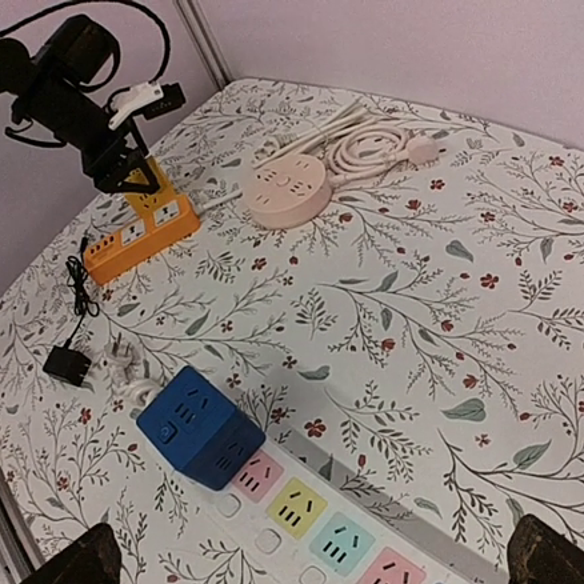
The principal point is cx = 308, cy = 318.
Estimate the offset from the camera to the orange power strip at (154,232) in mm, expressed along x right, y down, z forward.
[-186, -102, 520]
